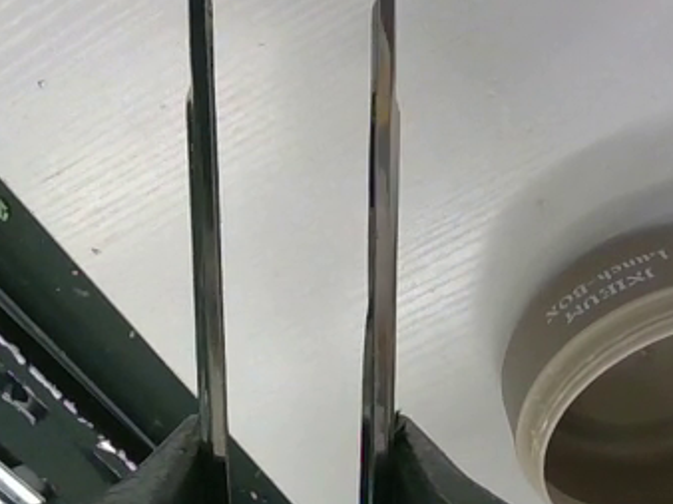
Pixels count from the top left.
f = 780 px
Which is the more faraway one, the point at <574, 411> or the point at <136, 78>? The point at <574, 411>.
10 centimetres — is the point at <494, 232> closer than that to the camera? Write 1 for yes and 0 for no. 0
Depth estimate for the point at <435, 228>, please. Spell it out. Twenty-seven centimetres.
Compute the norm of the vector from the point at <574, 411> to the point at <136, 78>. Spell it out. Twenty-one centimetres.
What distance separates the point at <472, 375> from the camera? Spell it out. Thirty-one centimetres.
